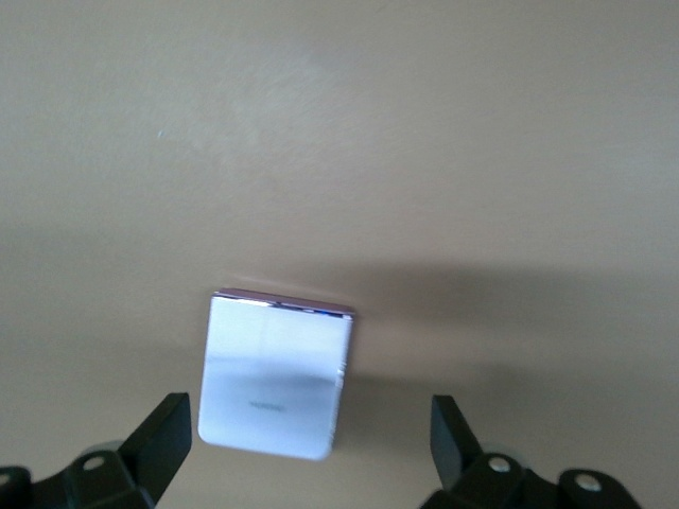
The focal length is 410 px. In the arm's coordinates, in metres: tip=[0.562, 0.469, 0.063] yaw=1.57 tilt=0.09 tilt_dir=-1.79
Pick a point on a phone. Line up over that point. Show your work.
Phone: at (276, 382)
Spot straight below the gripper: (329, 360)
Gap right in the picture ≈ -0.029 m
Gap up in the picture ≈ -0.012 m
Picture right, in the arm's axes = (cos(yaw), sin(yaw)) = (cos(1.57), sin(1.57)) = (0.001, 1.000)
Picture up, in the arm's axes = (-sin(yaw), cos(yaw)) = (-1.000, 0.001)
Move = gap right · picture right + gap up · picture up = -0.029 · (0.001, 1.000) + (-0.012) · (-1.000, 0.001) = (0.012, -0.029) m
Target = tip + move = (0.562, 0.469) + (0.012, -0.029) = (0.574, 0.440) m
Length of the move = √(0.012² + (-0.029)²) = 0.031 m
Lined up to begin with (within 0.02 m)? 0.031 ≥ 0.02, so no
